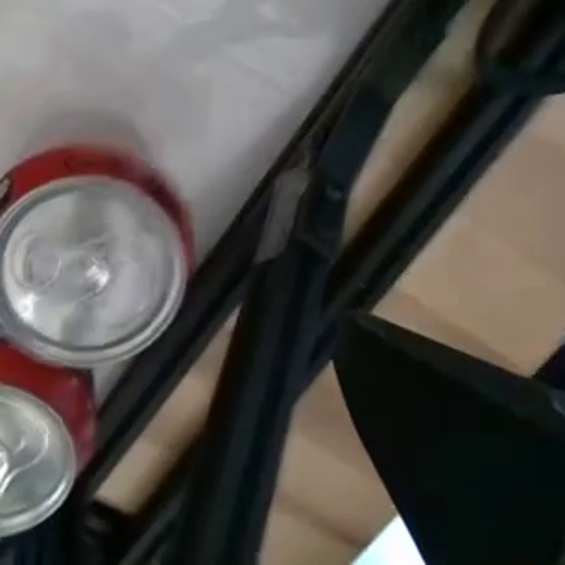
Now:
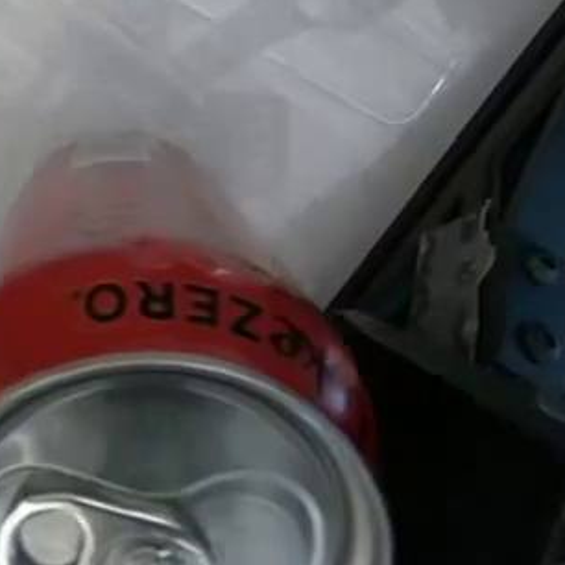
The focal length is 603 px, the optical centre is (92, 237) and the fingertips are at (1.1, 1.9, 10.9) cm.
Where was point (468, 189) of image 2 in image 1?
[304, 151]
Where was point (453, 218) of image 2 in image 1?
[294, 167]
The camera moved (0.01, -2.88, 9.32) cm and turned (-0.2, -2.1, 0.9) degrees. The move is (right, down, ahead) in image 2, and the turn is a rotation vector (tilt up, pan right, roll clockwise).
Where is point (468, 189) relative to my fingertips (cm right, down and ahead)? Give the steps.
Match in image 1: (304, 151)
Lens distortion: small
Without the rotation = (304, 151) rotated by (0.2, 2.1, -0.9) degrees = (328, 144)
Disparity in x = 328 - 468 = -140 px
Pixels from centre = 328 - 92 = 236 px
Depth = (focal length · move right - pixels from centre · move ahead) / disparity = (603 · 0.01 - 236 · 9.32) / (-140) = (6.03 - 2199.52) / (-140) = -2193.49 / (-140) = 15.7 cm
Right of the camera = (x - centre x) · depth / focal length = (468 - 92) · 15.7 / 603 = 9.8 cm
Down from the camera = (y - centre y) · depth / focal length = (189 - 237) · 15.7 / 603 = -1.2 cm
Offset = (right, down, depth) - fingertips = (9.8, -1.2, 15.7) - (1.1, 1.9, 10.9) = (8.7, -3.1, 4.8) cm
Is that point where the fingertips would close? no
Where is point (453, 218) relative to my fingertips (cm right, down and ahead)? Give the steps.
Match in image 1: (294, 167)
Lens distortion: small
Without the rotation = (294, 167) rotated by (0.2, 2.1, -0.9) degrees = (318, 161)
Disparity in x = 318 - 453 = -135 px
Pixels from centre = 318 - 92 = 226 px
Depth = (focal length · move right - pixels from centre · move ahead) / disparity = (603 · 0.01 - 226 · 9.32) / (-135) = (6.03 - 2106.32) / (-135) = -2100.29 / (-135) = 15.6 cm
Right of the camera ≈ 9.5 cm
Down from the camera ≈ -0.5 cm
Offset = (right, down, depth) - fingertips = (9.5, -0.5, 15.6) - (1.1, 1.9, 10.9) = (8.4, -2.4, 4.7) cm
Is that point where the fingertips would close? no
